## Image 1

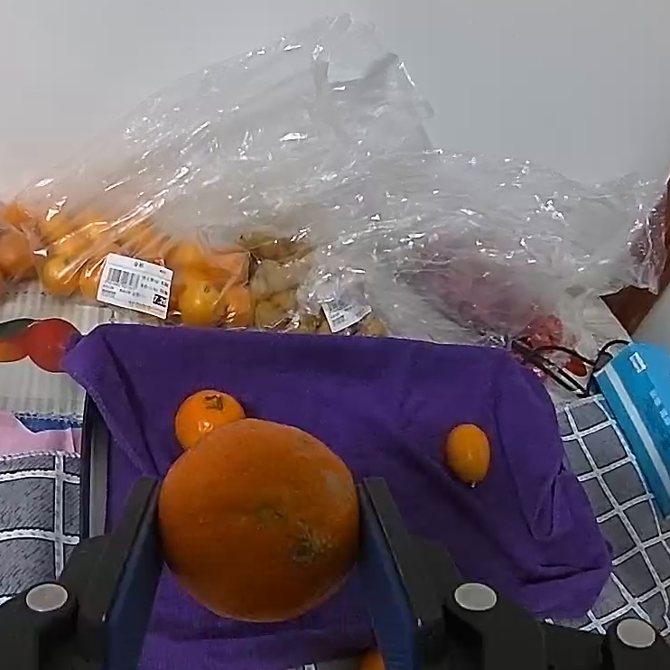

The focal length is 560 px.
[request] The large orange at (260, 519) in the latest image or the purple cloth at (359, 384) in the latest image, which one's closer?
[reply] large orange
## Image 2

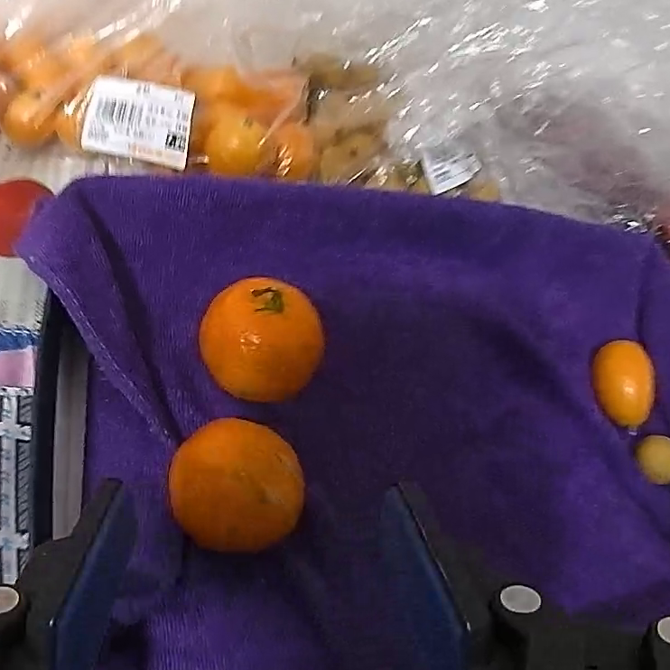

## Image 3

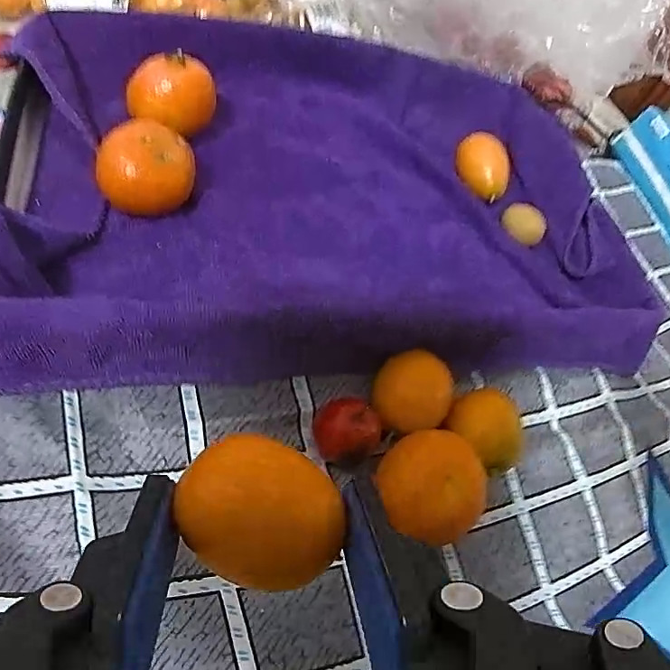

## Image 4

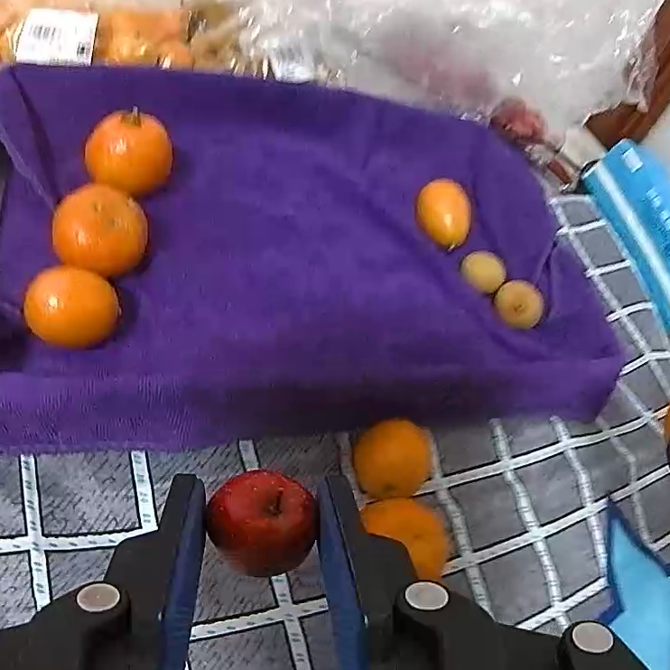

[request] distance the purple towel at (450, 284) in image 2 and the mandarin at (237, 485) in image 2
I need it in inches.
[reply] 5.9
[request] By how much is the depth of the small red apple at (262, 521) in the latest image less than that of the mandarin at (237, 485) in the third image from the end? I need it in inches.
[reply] 1.9
